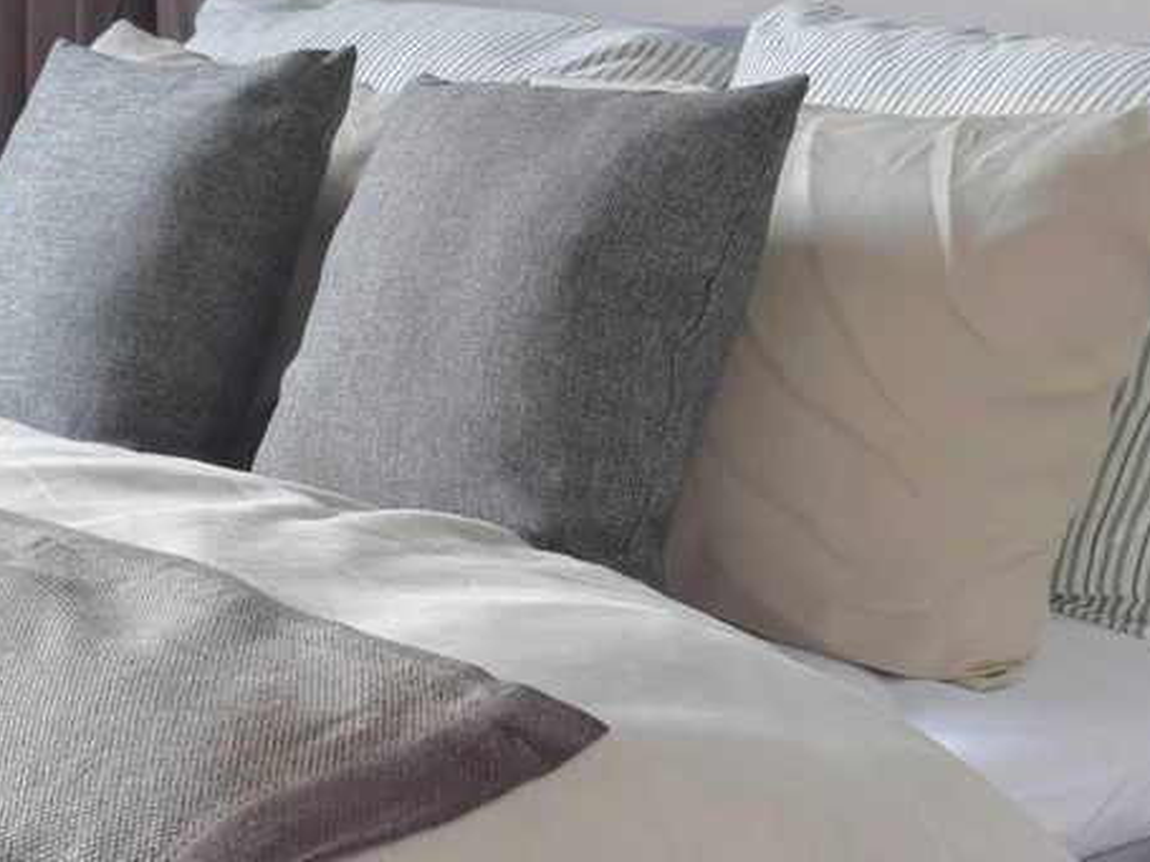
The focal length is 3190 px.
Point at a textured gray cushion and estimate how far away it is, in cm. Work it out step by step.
Position in the image: (537, 307)
Edge pixels: (355, 494), (794, 79)
Apparent size = sqrt((794 - 355)**2 + (494 - 79)**2) = 604 px
Actual size ~ 50.5 cm
Distance from the camera = focal length * actual size / apparent size = 3190 * 50.5 / 604 = 266.7 cm
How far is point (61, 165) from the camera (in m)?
3.192
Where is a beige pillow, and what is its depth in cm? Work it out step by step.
Position in the image: (931, 375)
Edge pixels: (784, 638), (1083, 117)
Apparent size = sqrt((1083 - 784)**2 + (638 - 117)**2) = 601 px
Actual size ~ 49.7 cm
Distance from the camera = focal length * actual size / apparent size = 3190 * 49.7 / 601 = 263.8 cm
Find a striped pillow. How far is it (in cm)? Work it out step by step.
Position in the image: (443, 39)
Edge pixels: (200, 18), (731, 64)
Apparent size = sqrt((731 - 200)**2 + (64 - 18)**2) = 533 px
Actual size ~ 59.8 cm
Distance from the camera = focal length * actual size / apparent size = 3190 * 59.8 / 533 = 357.9 cm
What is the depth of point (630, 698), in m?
2.192
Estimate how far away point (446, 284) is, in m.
2.702
